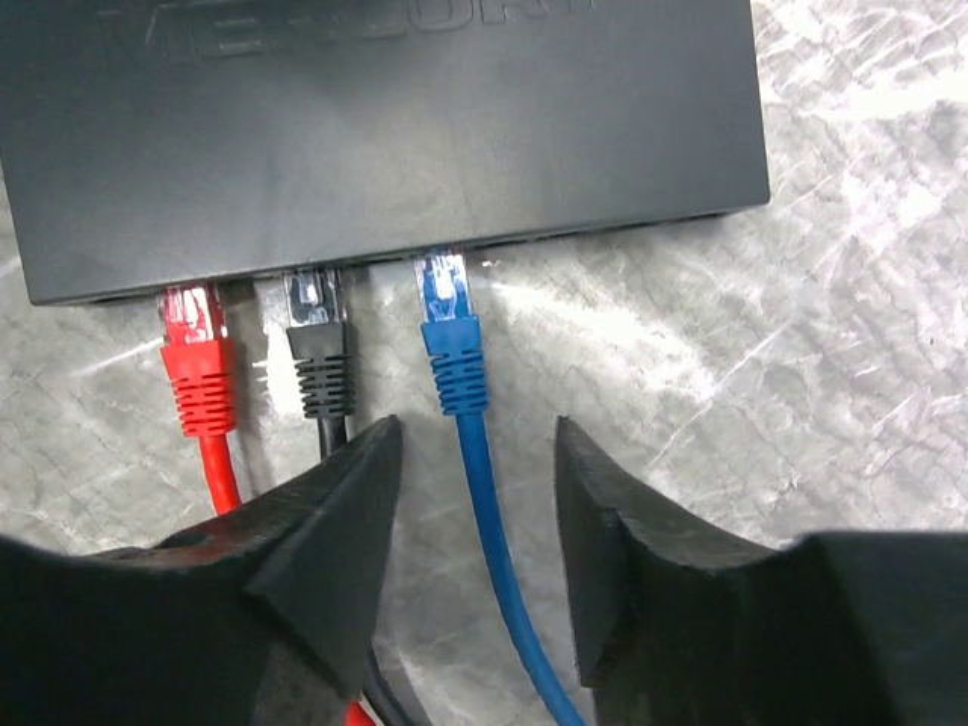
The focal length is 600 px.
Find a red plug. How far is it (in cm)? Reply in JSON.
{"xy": [200, 354], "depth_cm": 13.3}
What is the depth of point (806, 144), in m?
0.153
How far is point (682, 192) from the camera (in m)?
0.127
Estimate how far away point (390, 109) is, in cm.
12.3
